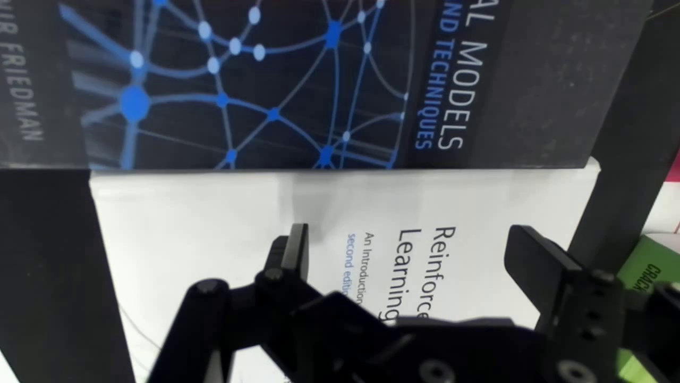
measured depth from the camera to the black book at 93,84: 110mm
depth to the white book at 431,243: 186mm
